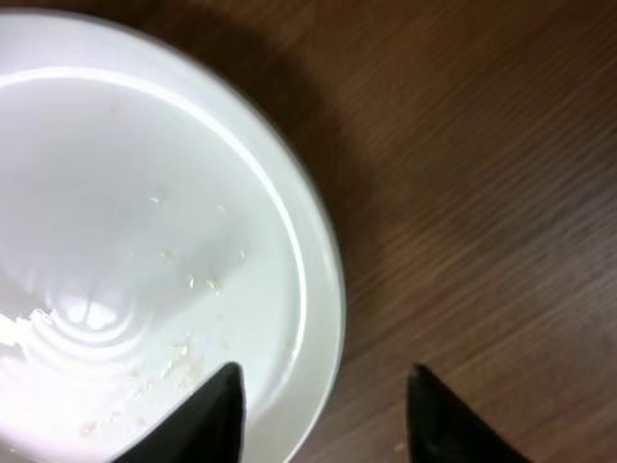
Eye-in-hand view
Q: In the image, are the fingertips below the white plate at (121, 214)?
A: yes
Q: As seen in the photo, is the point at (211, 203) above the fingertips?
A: yes
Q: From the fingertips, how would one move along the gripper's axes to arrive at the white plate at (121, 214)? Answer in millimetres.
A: left by 71, then up by 16, then forward by 61
